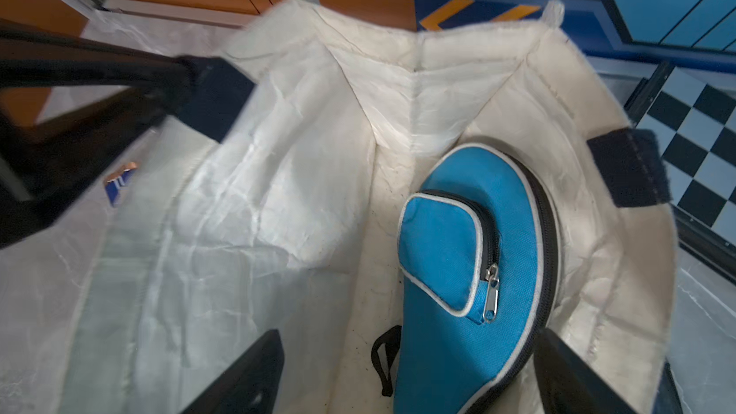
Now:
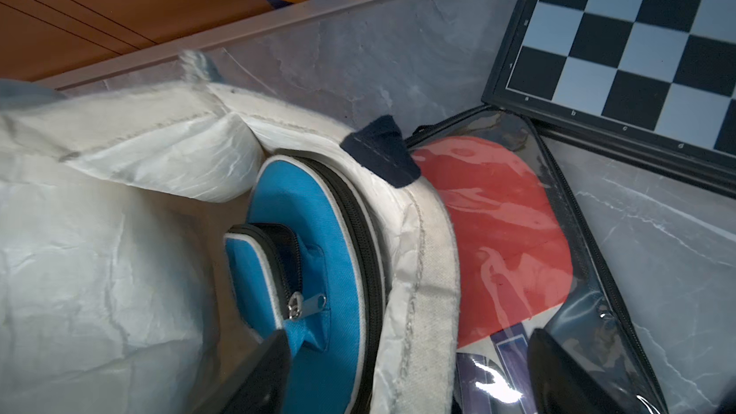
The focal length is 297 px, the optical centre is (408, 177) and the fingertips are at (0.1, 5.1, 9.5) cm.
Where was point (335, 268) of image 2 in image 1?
[512, 256]
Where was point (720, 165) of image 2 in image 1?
out of view
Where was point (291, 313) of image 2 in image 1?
[487, 277]
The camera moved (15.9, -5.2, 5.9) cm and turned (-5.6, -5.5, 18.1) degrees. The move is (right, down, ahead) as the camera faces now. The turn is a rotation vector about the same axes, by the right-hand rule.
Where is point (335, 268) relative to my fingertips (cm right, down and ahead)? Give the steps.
Same point in image 1: (512, 256)
Lens distortion: small
With the camera's turn undone = (512, 256) rotated by (5.6, 5.5, -18.1) degrees = (559, 187)
Parallax in x = 559 - 335 = 224 px
Pixels from centre = 559 - 408 = 151 px
Depth = (focal length * move right - pixels from centre * move ahead) / parallax = (297 * 15.9 - 151 * 5.9) / 224 = (4722.3 - 890.9) / 224 = 3831.4 / 224 = 17.1 cm
Right of the camera ~ -4.2 cm
Down from the camera ~ 4.9 cm
From the fingertips = (right, down, depth) - fingertips = (-4.2, 4.9, 17.1) - (0.1, 5.1, 9.5) = (-4.3, -0.2, 7.6) cm
Is that point where the fingertips would close? no
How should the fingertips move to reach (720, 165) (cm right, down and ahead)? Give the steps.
Same point in image 1: out of view, so can't triangulate
Depth by eye ~ 20.1 cm
Right of the camera = (x - centre x) * depth / focal length = (720 - 408) * 20.1 / 297 = 21.1 cm
Down from the camera = (y - centre y) * depth / focal length = (165 - 177) * 20.1 / 297 = -0.8 cm
From the fingertips = (right, down, depth) - fingertips = (21.1, -0.8, 20.1) - (0.1, 5.1, 9.5) = (21.0, -5.9, 10.6) cm
Is that point where the fingertips would close? no
